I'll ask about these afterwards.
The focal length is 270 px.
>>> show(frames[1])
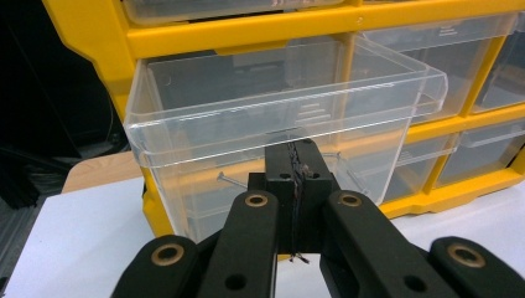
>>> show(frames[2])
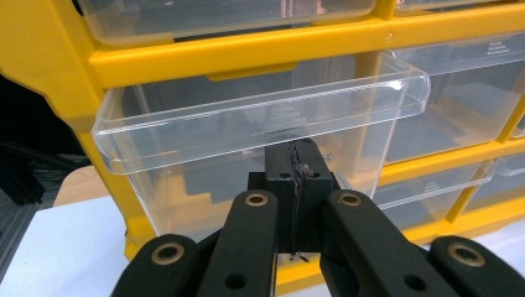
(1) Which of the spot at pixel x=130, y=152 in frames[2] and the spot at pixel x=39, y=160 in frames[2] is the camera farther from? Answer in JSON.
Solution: {"value": "spot at pixel x=39, y=160 in frames[2]"}
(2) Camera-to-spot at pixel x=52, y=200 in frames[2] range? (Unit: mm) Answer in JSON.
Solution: {"value_mm": 1131}
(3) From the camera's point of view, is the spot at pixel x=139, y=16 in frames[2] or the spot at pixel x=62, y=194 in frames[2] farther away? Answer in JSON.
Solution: {"value": "spot at pixel x=62, y=194 in frames[2]"}
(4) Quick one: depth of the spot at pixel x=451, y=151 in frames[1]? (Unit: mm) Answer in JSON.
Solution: {"value_mm": 234}
